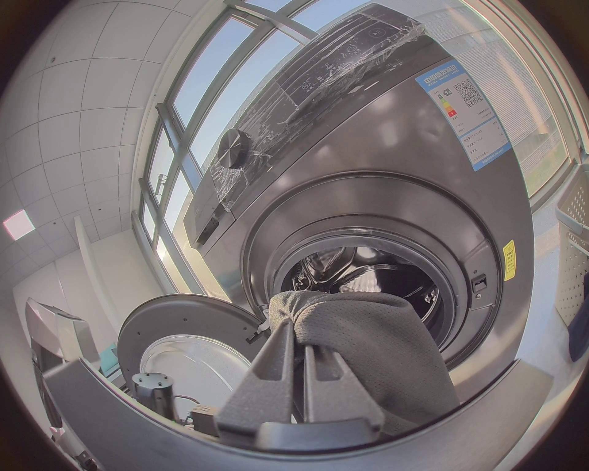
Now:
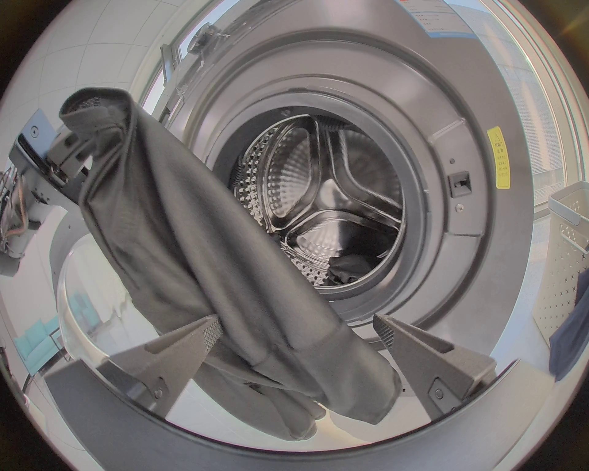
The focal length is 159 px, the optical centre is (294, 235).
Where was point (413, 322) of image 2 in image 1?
[451, 359]
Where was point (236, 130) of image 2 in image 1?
[306, 258]
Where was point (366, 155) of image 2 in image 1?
hidden
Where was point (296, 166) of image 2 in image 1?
hidden
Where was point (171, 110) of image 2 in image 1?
[219, 221]
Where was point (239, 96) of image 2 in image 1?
[300, 225]
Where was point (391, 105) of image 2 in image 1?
[437, 241]
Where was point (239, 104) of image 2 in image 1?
[302, 232]
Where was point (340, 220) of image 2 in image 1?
[378, 270]
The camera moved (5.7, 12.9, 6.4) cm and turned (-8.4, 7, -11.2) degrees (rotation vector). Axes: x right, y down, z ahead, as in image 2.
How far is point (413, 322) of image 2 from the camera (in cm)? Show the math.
Same point in image 1: (451, 359)
Lens distortion: too large to triangulate
Depth ≈ 15.8 cm
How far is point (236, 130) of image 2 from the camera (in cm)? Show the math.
Same point in image 1: (306, 258)
Lens distortion: too large to triangulate
Depth ≈ 16.8 cm
